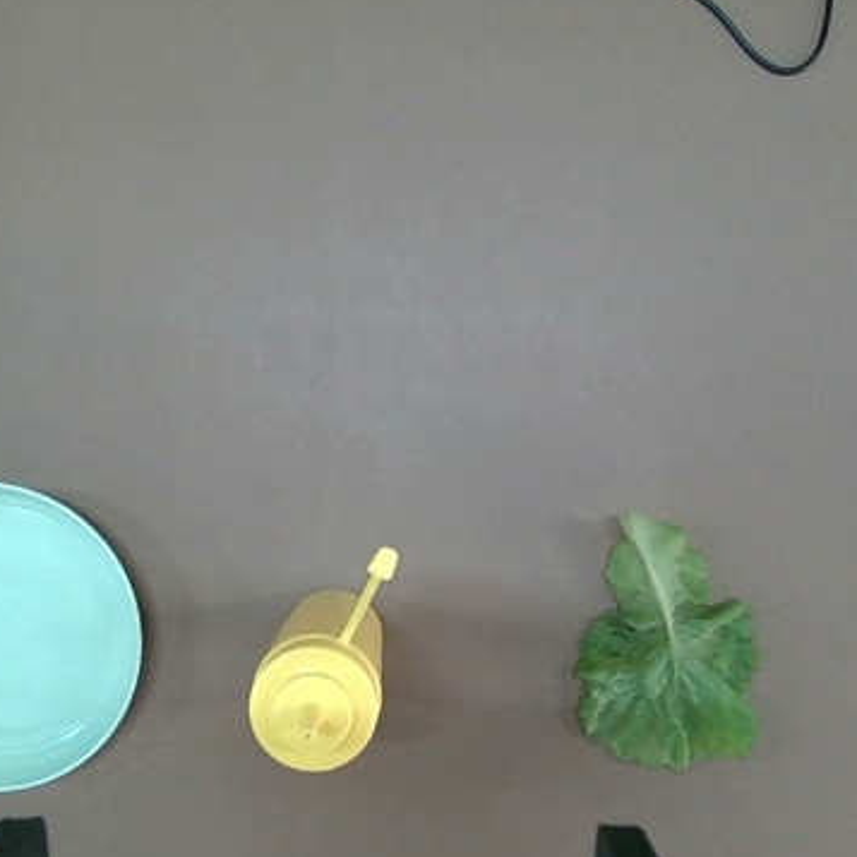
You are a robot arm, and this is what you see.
If the picture were gradually cropped from its left side, which of the lettuce leaf or the yellow squeeze bottle @ (315, 704) would survive longer? Answer in JSON.
=> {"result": "the lettuce leaf"}
Tap the lettuce leaf on its left side, camera view. Does the lettuce leaf end up closer or farther, relative to the yellow squeeze bottle @ (315, 704)? Answer in JSON.
=> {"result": "farther"}
